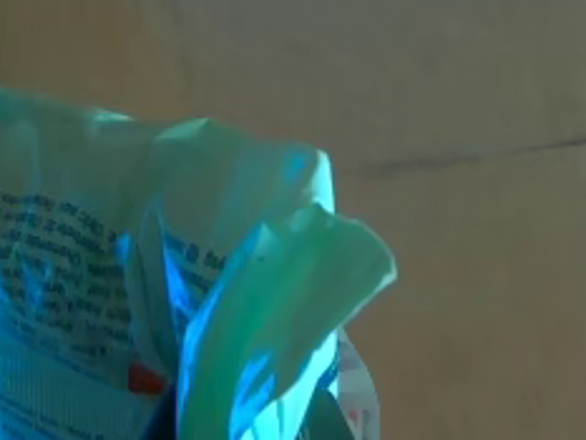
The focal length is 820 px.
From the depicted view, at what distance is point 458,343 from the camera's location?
305mm

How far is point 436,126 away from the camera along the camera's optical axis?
246 mm

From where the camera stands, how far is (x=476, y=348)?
305mm

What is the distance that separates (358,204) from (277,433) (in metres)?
0.196

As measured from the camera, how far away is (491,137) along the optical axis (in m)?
0.245

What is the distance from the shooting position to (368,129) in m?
0.251

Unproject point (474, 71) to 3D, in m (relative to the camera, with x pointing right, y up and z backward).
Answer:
(0.051, 0.042, -0.232)

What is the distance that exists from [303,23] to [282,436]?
171 mm

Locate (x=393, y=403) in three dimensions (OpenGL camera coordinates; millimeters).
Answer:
(39, -71, -333)

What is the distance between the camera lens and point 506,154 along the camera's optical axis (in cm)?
24.9

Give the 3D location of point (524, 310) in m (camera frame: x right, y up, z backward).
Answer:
(0.079, -0.030, -0.289)

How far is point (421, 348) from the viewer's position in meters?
0.310

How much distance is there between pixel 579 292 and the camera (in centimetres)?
27.9

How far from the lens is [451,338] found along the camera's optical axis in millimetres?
304
